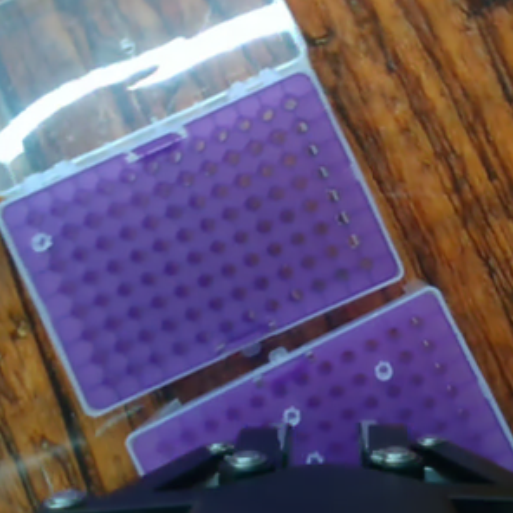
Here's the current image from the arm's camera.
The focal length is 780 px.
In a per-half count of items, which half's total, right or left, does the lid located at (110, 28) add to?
Left
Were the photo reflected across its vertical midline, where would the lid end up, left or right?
Right
